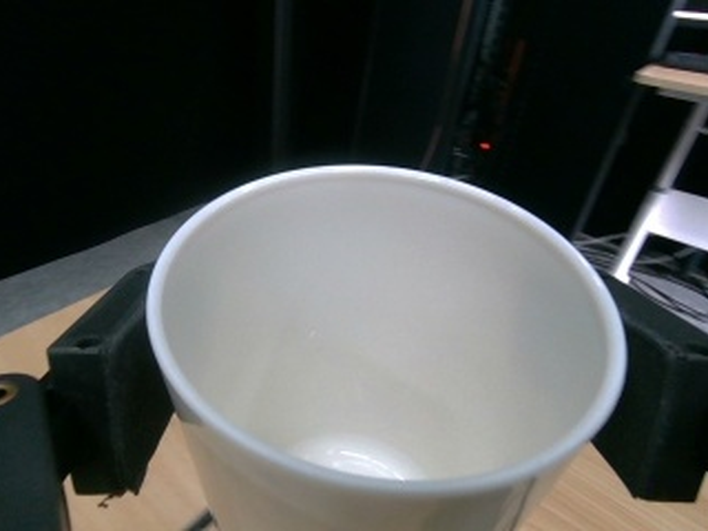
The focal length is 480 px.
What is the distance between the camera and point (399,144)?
Seen from the camera, point (399,144) lies at a depth of 1.42 metres.

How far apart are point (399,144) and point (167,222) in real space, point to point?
The distance separating point (399,144) and point (167,222) is roughly 0.72 metres.

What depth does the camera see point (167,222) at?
The range from the camera to point (167,222) is 1.37 metres.

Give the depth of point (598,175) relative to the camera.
Point (598,175) lies at roughly 1.45 metres from the camera.

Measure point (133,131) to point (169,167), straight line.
The distance separating point (133,131) and point (169,167) is roughly 0.15 metres.

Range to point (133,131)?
From the look of it, point (133,131) is 1.17 metres from the camera.

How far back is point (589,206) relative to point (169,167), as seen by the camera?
The camera's distance to point (589,206) is greater than its distance to point (169,167) by 0.22 metres.

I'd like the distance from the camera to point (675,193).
Measured from the camera, point (675,193) is 1.51 metres away.

